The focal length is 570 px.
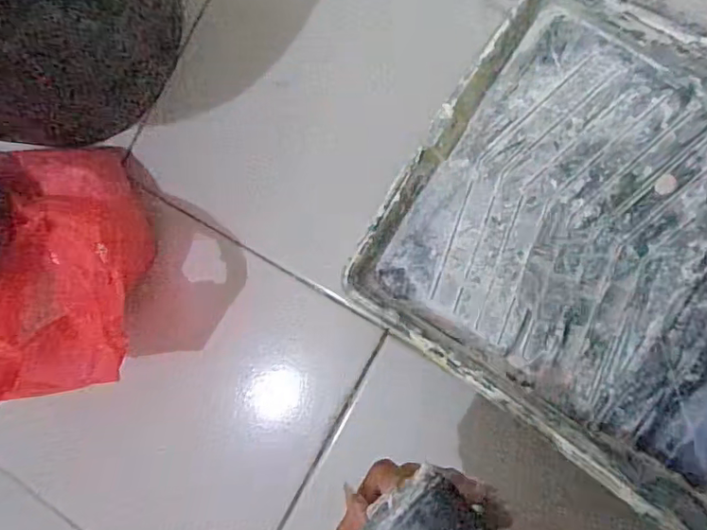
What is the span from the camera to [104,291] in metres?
0.505

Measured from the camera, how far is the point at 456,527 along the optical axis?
0.963ft

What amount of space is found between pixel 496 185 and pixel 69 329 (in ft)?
1.196

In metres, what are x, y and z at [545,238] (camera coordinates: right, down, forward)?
(0.143, -0.020, 0.408)

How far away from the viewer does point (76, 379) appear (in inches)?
18.81

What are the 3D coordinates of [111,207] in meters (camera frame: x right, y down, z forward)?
(-0.211, -0.052, 0.512)

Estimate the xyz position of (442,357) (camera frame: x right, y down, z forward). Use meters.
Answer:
(0.064, 0.063, 0.394)

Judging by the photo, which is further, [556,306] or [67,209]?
[67,209]

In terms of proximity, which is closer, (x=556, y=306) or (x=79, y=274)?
(x=556, y=306)

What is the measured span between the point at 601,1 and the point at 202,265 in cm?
43.1

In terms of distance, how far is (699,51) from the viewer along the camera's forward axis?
34.8cm

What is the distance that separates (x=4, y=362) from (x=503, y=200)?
38.9cm

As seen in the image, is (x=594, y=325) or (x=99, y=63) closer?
(x=594, y=325)

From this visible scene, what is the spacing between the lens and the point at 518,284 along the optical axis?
0.414 metres

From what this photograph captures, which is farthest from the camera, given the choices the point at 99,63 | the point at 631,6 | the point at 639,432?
the point at 99,63

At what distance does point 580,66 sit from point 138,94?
1.228ft

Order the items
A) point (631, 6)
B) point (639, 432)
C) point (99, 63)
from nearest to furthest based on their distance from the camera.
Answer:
point (631, 6) < point (639, 432) < point (99, 63)

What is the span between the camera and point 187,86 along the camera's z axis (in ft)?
1.788

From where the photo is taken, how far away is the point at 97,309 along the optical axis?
0.502m

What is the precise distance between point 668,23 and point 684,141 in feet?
0.270

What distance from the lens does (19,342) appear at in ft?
1.486

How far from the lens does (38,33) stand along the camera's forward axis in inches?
16.07

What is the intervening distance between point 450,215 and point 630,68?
0.553ft
